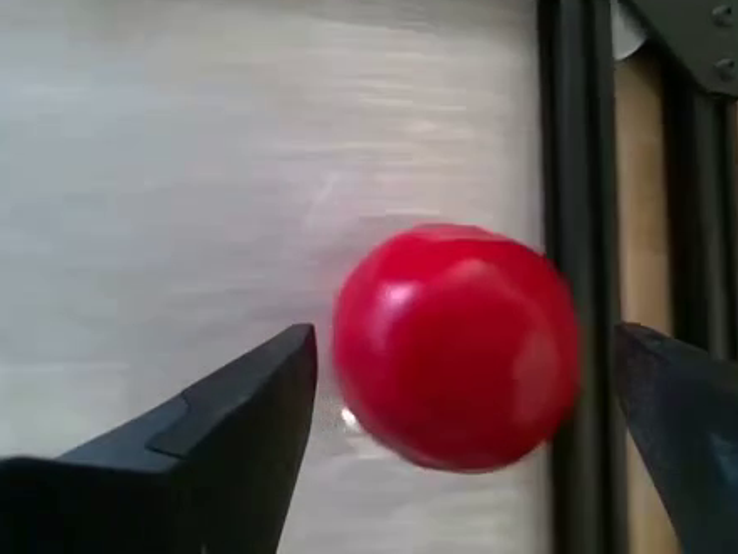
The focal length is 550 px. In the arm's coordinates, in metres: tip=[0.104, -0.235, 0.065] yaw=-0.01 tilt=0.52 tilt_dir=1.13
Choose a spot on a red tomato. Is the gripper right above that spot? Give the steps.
Red tomato: pixel (457, 348)
Going straight down, the gripper lands at: (444, 341)
Error right in the image ≈ 0.003 m
Error up in the image ≈ -0.001 m
Image right, in the arm's axes = (cos(yaw), sin(yaw)) = (cos(-0.01), sin(-0.01)) = (1.000, -0.010)
Image up, in the arm's axes = (-sin(yaw), cos(yaw)) = (0.010, 1.000)
Move = error right * image right + error up * image up = 0.003 * (1.000, -0.010) + (-0.001) * (0.010, 1.000) = (0.003, -0.001) m
Goal = tip + move = (0.104, -0.235) + (0.003, -0.001) = (0.107, -0.236) m
Distance to move = sqrt(0.003^2 + (-0.001)^2) = 0.003 m
Lined up (within 0.02 m)? 0.003 < 0.02, so yes
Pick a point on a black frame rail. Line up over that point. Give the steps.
Black frame rail: pixel (576, 202)
Going straight down, the gripper lands at: (444, 341)
Error right in the image ≈ 0.061 m
Error up in the image ≈ 0.047 m
Image right, in the arm's axes = (cos(yaw), sin(yaw)) = (cos(-0.01), sin(-0.01)) = (1.000, -0.010)
Image up, in the arm's axes = (-sin(yaw), cos(yaw)) = (0.010, 1.000)
Move = error right * image right + error up * image up = 0.061 * (1.000, -0.010) + 0.047 * (0.010, 1.000) = (0.061, 0.046) m
Goal = tip + move = (0.104, -0.235) + (0.061, 0.046) = (0.165, -0.189) m
Distance to move = sqrt(0.061^2 + 0.046^2) = 0.076 m
Already lined up (within 0.02 m)? 0.076 >= 0.02, so no
